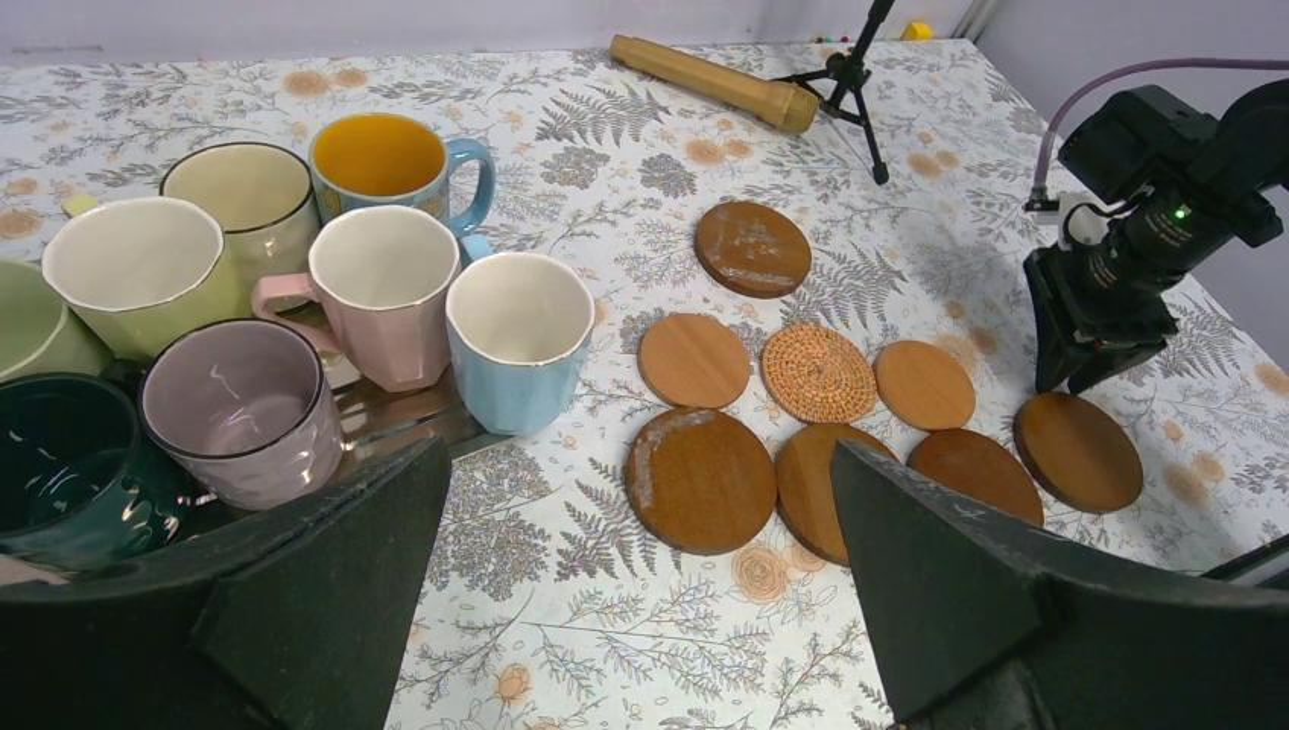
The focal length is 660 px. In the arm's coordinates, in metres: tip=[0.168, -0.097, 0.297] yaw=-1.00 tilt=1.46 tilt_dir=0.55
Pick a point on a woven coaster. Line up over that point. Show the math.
Woven coaster: at (817, 371)
Where the gripper would land: (549, 667)
Offset right in the picture ≈ 0.202 m
Offset up in the picture ≈ 0.231 m
Picture right, in the arm's axes = (cos(yaw), sin(yaw)) = (cos(-1.00), sin(-1.00)) = (0.540, -0.841)
Picture up, in the arm's axes = (-sin(yaw), cos(yaw)) = (0.841, 0.540)
Move = offset right · picture right + offset up · picture up = 0.202 · (0.540, -0.841) + 0.231 · (0.841, 0.540) = (0.303, -0.045) m
New position = tip + move = (0.168, -0.097) + (0.303, -0.045) = (0.471, -0.142) m
Distance to move = √(0.303² + (-0.045)²) = 0.306 m
Lined up to begin with (within 0.02 m)? 0.306 ≥ 0.02, so no
